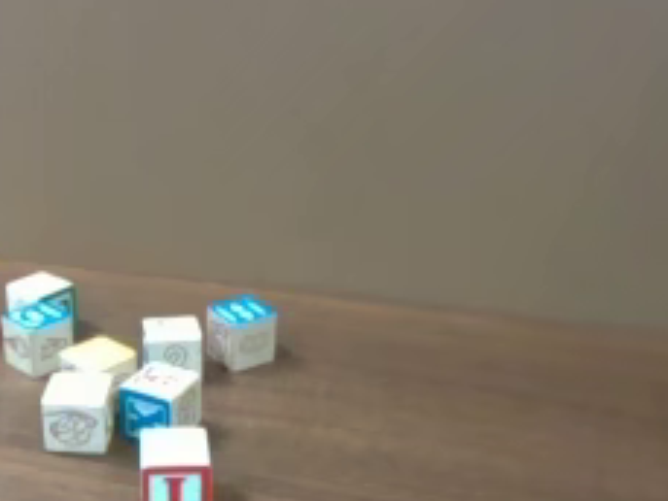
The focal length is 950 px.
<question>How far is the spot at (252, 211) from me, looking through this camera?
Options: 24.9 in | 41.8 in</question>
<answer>24.9 in</answer>
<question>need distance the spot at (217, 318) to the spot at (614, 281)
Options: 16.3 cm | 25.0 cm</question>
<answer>25.0 cm</answer>
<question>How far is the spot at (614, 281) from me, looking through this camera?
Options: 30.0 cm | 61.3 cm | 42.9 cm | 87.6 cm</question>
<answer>61.3 cm</answer>
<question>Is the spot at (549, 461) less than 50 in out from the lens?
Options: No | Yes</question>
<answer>Yes</answer>
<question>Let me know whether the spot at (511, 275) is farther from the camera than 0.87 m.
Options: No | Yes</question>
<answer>No</answer>
